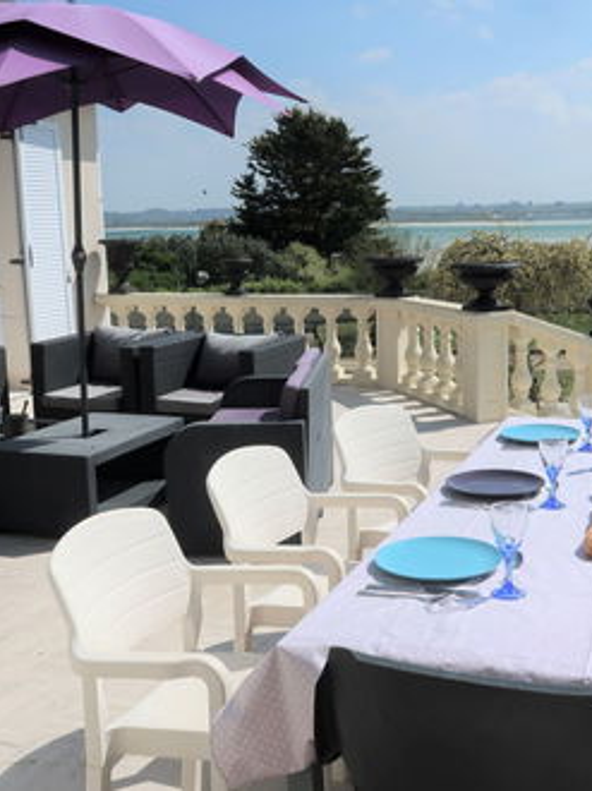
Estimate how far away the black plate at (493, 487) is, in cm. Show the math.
Endpoints: (443, 484), (544, 484)
Actual size ≈ 29.8 cm
Apparent size = 544 - 443 = 101 px
Focal length ≈ 1030 px
Depth = focal length * actual size / apparent size = 1030 * 29.8 / 101 = 303.9 cm
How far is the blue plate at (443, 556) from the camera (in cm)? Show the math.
Endpoints: (371, 560), (500, 560)
Actual size ≈ 29.7 cm
Apparent size = 500 - 371 = 129 px
Depth = focal length * actual size / apparent size = 1030 * 29.7 / 129 = 237.1 cm
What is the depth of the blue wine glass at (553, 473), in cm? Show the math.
Endpoints: (553, 439), (553, 510)
Actual size ≈ 19.3 cm
Apparent size = 510 - 439 = 71 px
Depth = focal length * actual size / apparent size = 1030 * 19.3 / 71 = 280.0 cm
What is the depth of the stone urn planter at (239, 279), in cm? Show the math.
Endpoints: (238, 257), (238, 295)
Actual size ≈ 33.8 cm
Apparent size = 295 - 257 = 38 px
Depth = focal length * actual size / apparent size = 1030 * 33.8 / 38 = 916.2 cm
